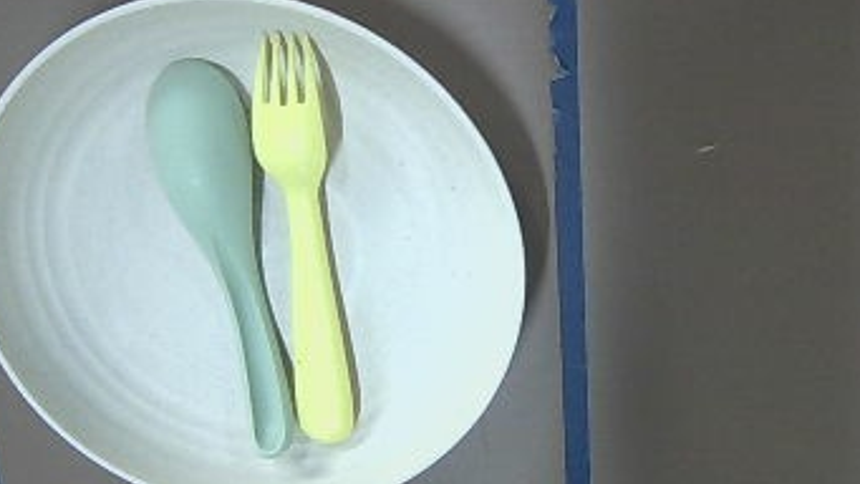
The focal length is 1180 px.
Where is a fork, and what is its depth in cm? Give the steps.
Position in the image: (288, 119)
Opposite edges: (278, 35), (323, 443)
Apparent size = sqrt((323 - 278)^2 + (443 - 35)^2) = 410 px
Actual size ≈ 15.3 cm
Distance = focal length * actual size / apparent size = 1180 * 15.3 / 410 = 44.0 cm
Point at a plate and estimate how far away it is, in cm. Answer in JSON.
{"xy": [99, 303], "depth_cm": 43.9}
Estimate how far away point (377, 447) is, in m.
0.453
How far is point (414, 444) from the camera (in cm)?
44.7
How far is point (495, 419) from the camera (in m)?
0.464
